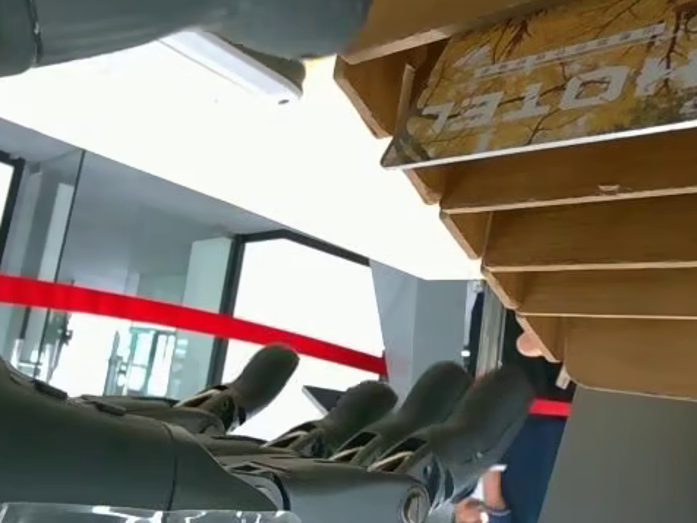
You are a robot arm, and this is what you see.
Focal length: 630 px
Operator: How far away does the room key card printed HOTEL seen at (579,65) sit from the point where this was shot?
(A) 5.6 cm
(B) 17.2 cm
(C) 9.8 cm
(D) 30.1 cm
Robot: (C)
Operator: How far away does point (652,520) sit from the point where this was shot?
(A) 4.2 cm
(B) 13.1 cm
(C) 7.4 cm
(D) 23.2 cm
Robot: (D)
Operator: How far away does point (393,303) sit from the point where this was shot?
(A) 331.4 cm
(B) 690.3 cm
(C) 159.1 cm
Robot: (C)
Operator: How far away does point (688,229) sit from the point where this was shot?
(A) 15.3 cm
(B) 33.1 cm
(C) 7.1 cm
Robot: (A)
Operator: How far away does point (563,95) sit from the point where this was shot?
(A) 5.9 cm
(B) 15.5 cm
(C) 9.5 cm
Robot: (C)
